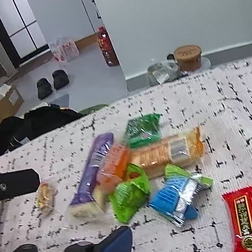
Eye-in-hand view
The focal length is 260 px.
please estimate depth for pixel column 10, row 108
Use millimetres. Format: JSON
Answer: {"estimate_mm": 1898}
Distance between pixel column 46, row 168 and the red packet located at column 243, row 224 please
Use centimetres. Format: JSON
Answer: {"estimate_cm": 31.9}
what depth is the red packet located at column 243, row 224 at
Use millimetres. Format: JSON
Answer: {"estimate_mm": 189}
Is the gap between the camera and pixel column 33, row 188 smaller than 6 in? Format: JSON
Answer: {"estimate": false}
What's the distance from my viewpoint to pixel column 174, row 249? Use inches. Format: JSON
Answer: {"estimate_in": 8.4}
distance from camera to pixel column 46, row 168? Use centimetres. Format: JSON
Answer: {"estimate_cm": 41.1}
